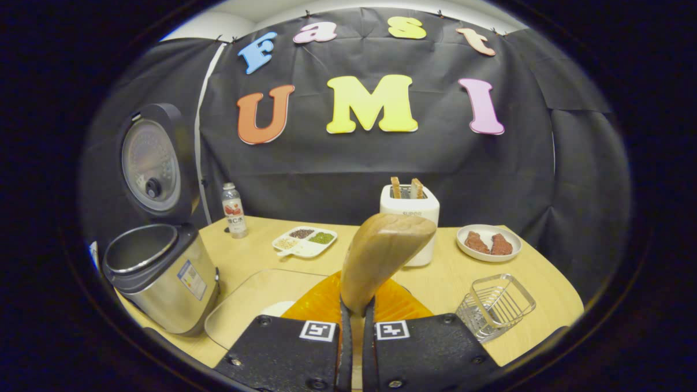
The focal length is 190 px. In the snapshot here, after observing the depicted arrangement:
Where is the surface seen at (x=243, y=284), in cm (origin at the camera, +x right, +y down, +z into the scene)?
(-22.9, 21.7, 31.1)

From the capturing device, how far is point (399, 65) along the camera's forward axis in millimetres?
589

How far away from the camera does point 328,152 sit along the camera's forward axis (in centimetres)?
69.3

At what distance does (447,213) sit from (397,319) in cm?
68.7

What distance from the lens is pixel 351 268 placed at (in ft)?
0.270

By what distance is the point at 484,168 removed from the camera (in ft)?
1.918

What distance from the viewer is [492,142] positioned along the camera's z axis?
55.2 centimetres

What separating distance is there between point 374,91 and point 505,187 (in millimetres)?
714

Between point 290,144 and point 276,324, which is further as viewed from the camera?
point 290,144

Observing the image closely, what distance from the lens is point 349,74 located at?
2.072 ft

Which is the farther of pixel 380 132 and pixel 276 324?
pixel 380 132

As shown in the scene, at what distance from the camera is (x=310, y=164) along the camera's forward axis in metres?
0.708

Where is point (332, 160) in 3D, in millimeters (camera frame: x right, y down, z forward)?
(-60, -153, 695)

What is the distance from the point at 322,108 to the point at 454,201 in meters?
0.674

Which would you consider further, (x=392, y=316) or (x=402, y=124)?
(x=402, y=124)

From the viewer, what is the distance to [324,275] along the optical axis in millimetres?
370

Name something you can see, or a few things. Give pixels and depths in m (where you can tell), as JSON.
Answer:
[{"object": "wooden spoon", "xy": [386, 246], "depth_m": 0.072}, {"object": "white toaster", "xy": [422, 203], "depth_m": 0.360}, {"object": "clear container", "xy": [253, 301]}, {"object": "small bottle", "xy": [234, 209], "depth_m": 0.504}, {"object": "wire chopstick holder", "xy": [495, 304]}, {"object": "cooker", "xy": [155, 272]}]

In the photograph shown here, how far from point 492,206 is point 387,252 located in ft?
2.610
